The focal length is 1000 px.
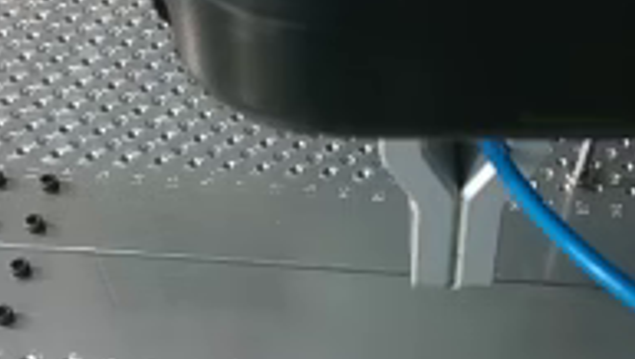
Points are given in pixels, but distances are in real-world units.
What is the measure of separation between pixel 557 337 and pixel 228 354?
171 mm

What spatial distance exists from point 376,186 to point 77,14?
0.808 ft

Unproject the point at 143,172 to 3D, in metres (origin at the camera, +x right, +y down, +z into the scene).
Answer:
(-0.101, -0.004, 0.590)

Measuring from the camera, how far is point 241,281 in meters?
0.54

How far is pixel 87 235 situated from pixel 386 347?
7.00 inches

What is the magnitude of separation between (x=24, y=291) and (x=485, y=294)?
0.24 m

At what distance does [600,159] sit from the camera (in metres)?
0.60

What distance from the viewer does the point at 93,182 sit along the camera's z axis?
0.58m

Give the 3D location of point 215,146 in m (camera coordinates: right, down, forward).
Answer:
(-0.061, -0.020, 0.604)

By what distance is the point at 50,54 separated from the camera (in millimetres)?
657

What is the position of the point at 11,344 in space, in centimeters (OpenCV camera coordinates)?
(-15.3, 8.3, 51.2)

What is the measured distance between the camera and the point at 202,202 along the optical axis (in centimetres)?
57.5

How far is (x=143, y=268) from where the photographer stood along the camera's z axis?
544 millimetres

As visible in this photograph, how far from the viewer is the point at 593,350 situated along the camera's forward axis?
50.9 cm

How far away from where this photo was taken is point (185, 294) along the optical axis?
1.745 ft

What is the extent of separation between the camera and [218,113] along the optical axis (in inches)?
24.60
